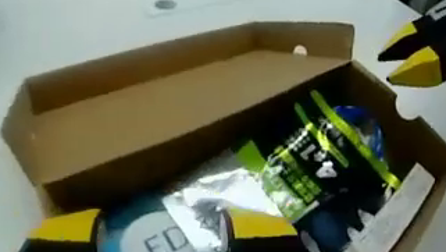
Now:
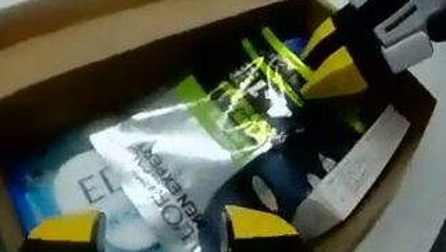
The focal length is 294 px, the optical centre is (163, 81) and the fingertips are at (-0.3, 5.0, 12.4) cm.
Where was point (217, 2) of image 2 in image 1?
[267, 70]
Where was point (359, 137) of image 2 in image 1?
[392, 193]
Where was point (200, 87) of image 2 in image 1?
[259, 152]
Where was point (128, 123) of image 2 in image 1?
[194, 186]
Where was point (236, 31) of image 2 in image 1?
[289, 99]
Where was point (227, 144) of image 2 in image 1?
[280, 203]
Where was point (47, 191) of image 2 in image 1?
[114, 250]
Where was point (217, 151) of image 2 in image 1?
[272, 209]
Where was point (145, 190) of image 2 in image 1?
[206, 246]
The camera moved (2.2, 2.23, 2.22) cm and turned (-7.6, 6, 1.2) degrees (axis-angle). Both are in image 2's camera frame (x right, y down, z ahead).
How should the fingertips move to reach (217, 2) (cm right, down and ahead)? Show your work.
Match in image 1: (267, 70)
Lens distortion: small
Corrected for the turn = (267, 70) rotated by (7.6, -6, -1.2) degrees = (234, 30)
Shift in y = 30 − 2 = 28 px
Pixels from centre = 30 − 81 = -51 px
Depth = (focal length × move down − pixels from centre × move ahead) / shift = (294 × 2.23 − (-51) × 2.22) / 28 = (655.62 − (-113.22)) / 28 = 768.84 / 28 = 27.5 cm
Right of the camera ≈ 5.3 cm
Down from the camera ≈ -7.7 cm
Offset = (right, down, depth) − fingertips = (5.3, -7.7, 27.5) − (-0.3, 5.0, 12.4) = (5.6, -12.7, 15.1) cm
If I closed now, would that point be between the fingertips? no
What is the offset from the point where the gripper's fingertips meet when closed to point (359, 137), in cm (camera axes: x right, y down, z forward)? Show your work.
Match in image 1: (392, 193)
Lens distortion: too large to triangulate
Estimated depth ≈ 17.0 cm
Right of the camera ≈ 13.7 cm
Down from the camera ≈ 3.9 cm
Offset = (right, down, depth) − fingertips = (13.7, 3.9, 17.0) − (-0.3, 5.0, 12.4) = (14.0, -1.1, 4.6) cm
If I closed now, would that point be between the fingertips? no
